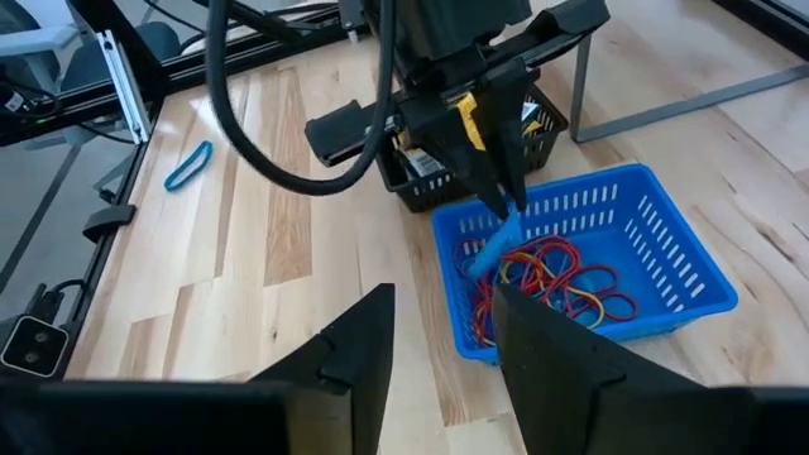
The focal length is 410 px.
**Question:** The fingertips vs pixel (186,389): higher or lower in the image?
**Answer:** Higher

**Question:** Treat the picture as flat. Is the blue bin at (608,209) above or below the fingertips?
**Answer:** Above

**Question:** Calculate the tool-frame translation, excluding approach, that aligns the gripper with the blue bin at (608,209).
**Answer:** Right 142 mm, down 38 mm

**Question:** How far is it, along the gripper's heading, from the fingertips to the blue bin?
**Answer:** 198 mm

